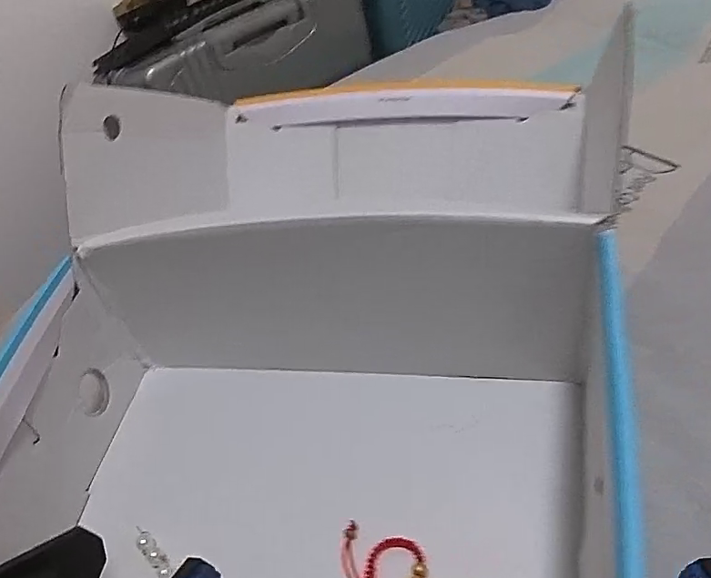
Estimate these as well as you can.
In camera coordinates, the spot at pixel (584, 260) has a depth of 26.7 cm.
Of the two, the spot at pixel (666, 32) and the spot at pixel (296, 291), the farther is the spot at pixel (666, 32).
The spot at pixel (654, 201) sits 46.0 cm from the camera.
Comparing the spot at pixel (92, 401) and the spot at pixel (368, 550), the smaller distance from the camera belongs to the spot at pixel (368, 550).
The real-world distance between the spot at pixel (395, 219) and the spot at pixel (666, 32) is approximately 83.6 cm.
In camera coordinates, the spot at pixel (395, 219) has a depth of 28.6 cm.
